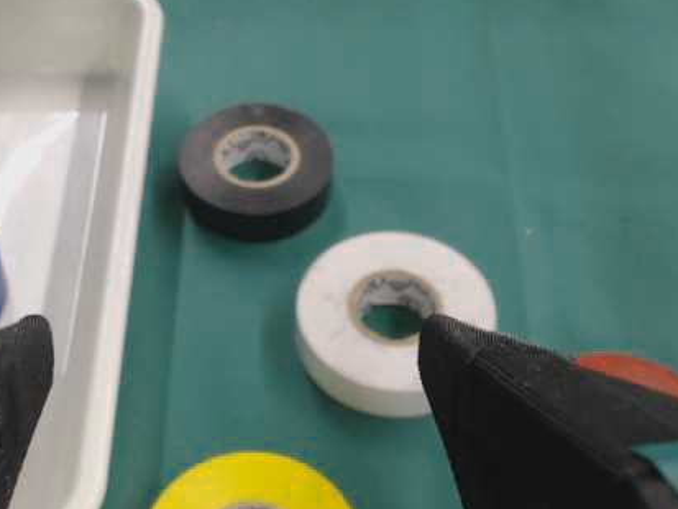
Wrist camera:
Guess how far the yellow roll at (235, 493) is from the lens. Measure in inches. 14.0 inches
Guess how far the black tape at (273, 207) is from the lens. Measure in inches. 17.2 inches
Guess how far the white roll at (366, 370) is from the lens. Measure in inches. 15.2 inches
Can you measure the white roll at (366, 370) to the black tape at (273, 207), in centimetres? 8.8 centimetres
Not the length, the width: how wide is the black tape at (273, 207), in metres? 0.064 metres
